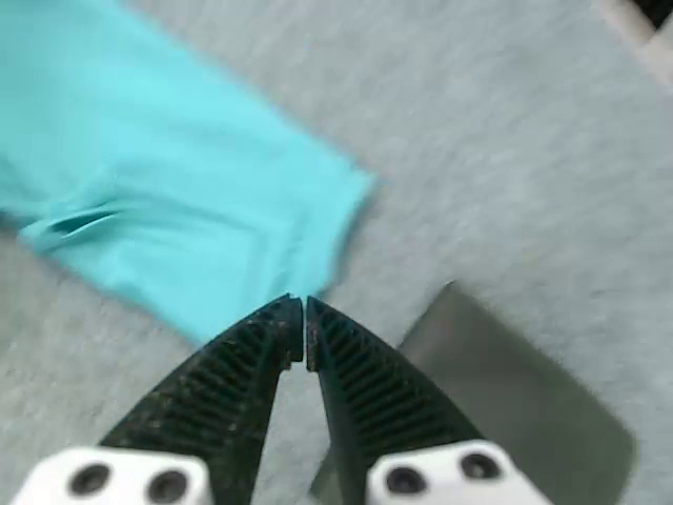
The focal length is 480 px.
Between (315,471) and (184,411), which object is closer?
(184,411)

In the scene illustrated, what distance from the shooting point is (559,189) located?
0.317 meters

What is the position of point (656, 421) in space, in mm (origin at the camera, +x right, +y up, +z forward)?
(228, -122, 333)

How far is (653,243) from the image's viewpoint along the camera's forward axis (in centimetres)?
33.1

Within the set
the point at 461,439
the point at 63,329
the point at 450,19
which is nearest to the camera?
the point at 461,439

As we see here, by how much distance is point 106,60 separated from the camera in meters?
0.263

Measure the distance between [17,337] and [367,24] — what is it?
266mm

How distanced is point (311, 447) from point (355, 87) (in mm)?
218

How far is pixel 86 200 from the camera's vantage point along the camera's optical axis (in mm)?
262

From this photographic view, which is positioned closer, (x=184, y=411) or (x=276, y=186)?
(x=184, y=411)

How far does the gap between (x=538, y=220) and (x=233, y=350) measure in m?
0.263

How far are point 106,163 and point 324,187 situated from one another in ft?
0.400

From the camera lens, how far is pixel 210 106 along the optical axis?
27.4 centimetres

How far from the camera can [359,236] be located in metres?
0.291

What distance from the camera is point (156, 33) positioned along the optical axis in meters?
0.268

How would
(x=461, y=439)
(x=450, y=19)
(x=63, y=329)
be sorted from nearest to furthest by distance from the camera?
(x=461, y=439)
(x=63, y=329)
(x=450, y=19)

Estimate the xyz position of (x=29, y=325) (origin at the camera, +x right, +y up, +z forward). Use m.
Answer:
(-0.162, -0.042, 0.258)

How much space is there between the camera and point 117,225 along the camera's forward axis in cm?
26.5

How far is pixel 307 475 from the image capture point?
287 mm

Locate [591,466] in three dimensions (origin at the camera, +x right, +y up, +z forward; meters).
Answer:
(0.164, -0.138, 0.301)

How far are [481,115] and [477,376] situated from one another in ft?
0.537

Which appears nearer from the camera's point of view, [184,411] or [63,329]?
[184,411]

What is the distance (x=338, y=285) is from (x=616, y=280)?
0.634 ft
